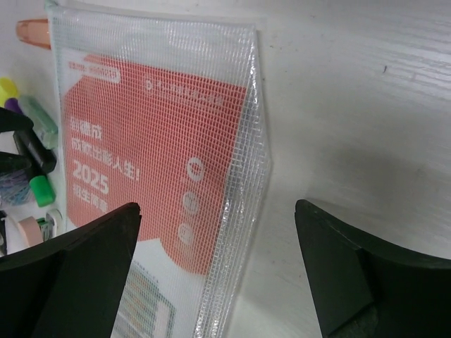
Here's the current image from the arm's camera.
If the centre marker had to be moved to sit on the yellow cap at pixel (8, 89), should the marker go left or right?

left

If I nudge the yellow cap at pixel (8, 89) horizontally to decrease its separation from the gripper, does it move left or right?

right

